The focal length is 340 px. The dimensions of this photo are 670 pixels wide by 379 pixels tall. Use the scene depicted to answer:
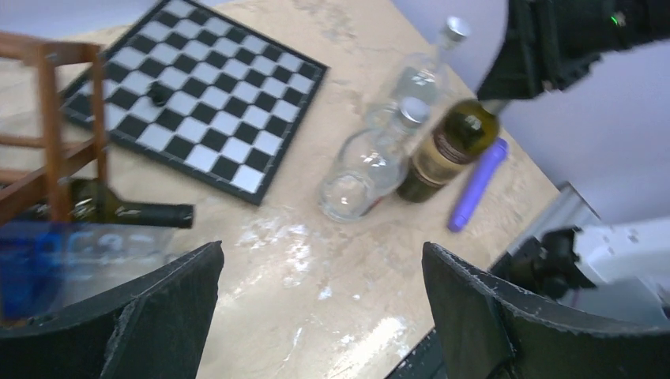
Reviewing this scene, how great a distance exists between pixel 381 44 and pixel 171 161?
1.692 ft

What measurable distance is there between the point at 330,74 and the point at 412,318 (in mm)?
469

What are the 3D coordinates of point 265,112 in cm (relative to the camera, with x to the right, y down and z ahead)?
(-12.3, -13.2, 56.0)

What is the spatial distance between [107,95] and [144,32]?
0.453 ft

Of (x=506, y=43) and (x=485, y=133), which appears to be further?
(x=485, y=133)

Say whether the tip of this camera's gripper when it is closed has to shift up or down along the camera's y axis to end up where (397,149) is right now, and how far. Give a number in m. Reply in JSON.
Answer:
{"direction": "up", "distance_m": 0.076}

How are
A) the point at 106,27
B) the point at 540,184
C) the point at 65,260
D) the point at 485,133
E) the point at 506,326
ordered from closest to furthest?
the point at 506,326
the point at 65,260
the point at 485,133
the point at 106,27
the point at 540,184

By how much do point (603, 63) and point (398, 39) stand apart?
1.310ft

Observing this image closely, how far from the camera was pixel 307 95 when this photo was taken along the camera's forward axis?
23.69 inches

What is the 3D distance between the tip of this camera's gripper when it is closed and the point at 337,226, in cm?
39.1

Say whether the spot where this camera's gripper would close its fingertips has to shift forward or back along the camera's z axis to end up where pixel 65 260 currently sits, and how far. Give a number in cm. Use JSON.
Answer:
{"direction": "forward", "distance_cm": 11.3}

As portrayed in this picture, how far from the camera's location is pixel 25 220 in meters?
0.289

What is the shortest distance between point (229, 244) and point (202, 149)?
146 mm

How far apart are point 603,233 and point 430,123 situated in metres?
0.358

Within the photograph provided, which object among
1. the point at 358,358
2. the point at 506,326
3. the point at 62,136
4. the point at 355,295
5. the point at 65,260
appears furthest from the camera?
the point at 355,295

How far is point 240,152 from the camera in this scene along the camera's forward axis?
0.516m

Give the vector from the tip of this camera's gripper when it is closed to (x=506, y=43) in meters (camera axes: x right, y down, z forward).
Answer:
(0.160, -0.160, 0.159)

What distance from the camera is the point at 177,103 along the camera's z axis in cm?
51.7

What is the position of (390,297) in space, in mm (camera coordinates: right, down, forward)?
(77, 160, 517)

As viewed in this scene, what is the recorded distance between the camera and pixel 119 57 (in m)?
0.521

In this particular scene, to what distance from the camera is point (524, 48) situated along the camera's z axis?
0.299 metres

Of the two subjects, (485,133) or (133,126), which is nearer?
(485,133)

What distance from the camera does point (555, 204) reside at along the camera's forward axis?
0.704 metres

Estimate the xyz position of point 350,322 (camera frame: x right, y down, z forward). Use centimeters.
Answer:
(1.4, 18.5, 48.2)

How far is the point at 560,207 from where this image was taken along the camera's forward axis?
702 mm

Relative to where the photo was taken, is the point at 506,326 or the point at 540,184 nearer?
the point at 506,326

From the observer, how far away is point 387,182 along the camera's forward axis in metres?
0.437
